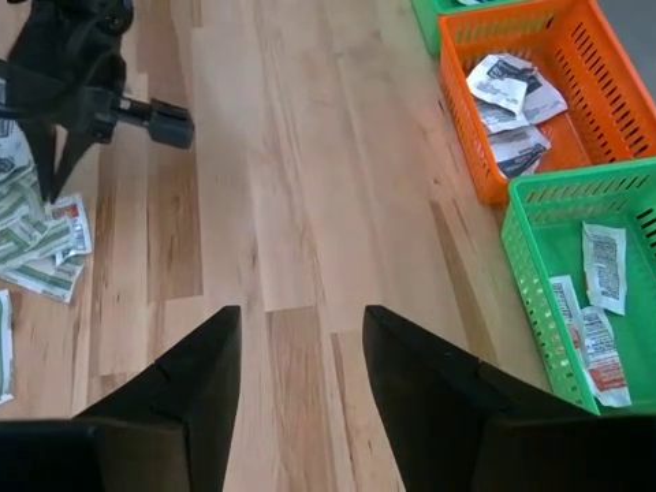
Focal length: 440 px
Query: To tow the orange basket seen at (608, 130) closer to the centre of the photo, which side of it should the rope be tied to, right or left?
Result: left
Query: Would turning the camera left swing it away from or toward the green basket seen at (633, 196)?
Result: away from
Query: Moving sideways at a steady speed, the green basket seen at (633, 196) would exit the picture quickest by heading which way, right or left?
Result: right
Query: Is the orange basket seen at (608, 130) closer to the image's right edge than to its left edge?
Result: yes
